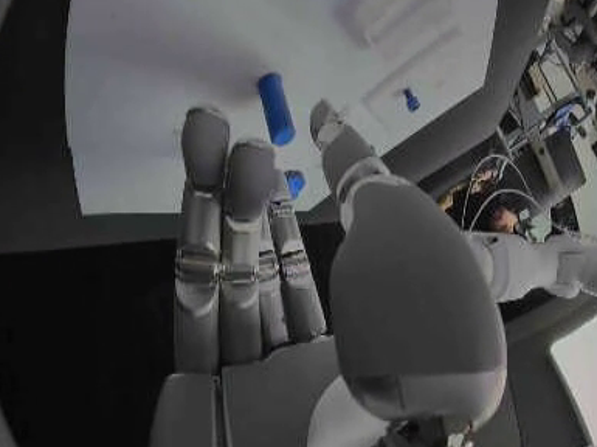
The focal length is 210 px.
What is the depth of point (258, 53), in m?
0.12
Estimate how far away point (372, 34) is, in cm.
13.3
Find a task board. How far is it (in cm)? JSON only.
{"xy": [408, 6], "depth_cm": 11.4}
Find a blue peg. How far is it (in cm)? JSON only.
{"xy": [278, 107], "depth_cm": 12.1}
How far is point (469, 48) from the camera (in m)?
0.17
